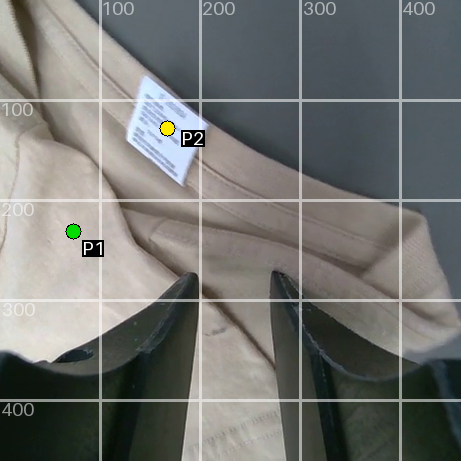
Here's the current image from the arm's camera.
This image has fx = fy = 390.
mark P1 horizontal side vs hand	left
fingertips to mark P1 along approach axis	28 mm
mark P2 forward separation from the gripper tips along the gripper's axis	34 mm
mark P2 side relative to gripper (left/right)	left
